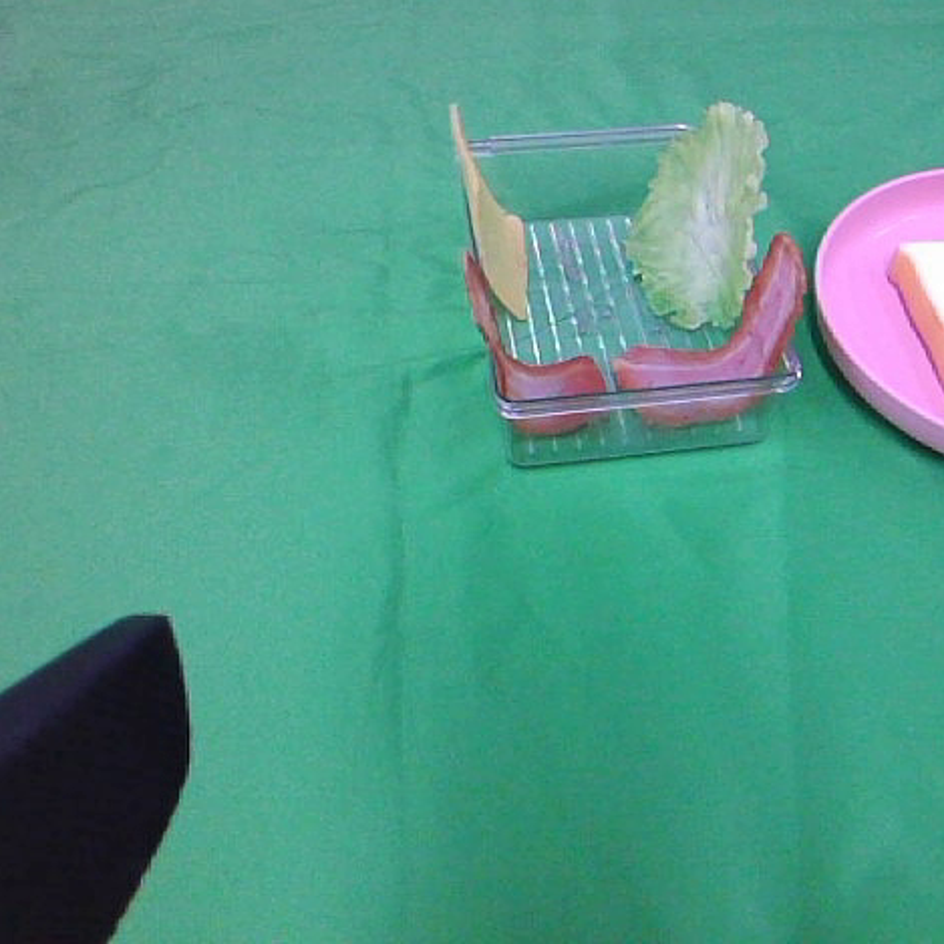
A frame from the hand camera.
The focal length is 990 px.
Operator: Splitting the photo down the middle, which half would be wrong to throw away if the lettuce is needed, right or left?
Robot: Right.
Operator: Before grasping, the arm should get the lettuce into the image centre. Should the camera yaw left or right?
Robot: Right.
